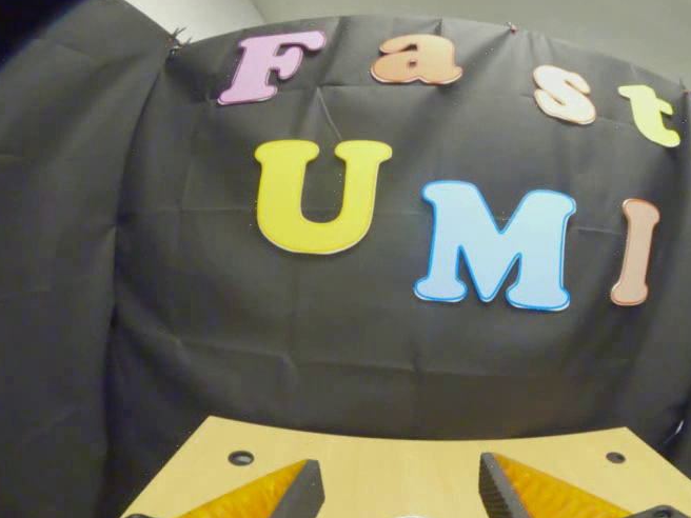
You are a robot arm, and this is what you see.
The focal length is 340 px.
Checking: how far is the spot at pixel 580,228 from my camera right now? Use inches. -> 28.4
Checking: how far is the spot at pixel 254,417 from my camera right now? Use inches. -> 34.5
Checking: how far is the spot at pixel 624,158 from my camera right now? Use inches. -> 26.9
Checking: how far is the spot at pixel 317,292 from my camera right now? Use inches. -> 33.3
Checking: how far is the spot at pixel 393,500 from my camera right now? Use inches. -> 19.9
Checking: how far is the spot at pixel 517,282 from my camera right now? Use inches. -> 29.5
